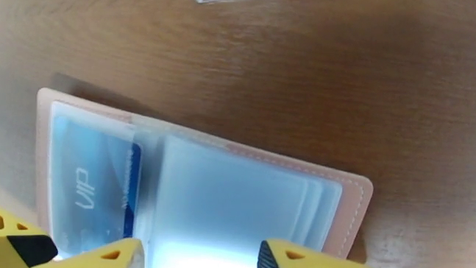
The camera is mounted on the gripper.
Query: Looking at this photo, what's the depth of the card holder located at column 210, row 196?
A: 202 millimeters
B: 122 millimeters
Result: B: 122 millimeters
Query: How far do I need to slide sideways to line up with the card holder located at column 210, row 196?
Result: 3 millimeters to the left
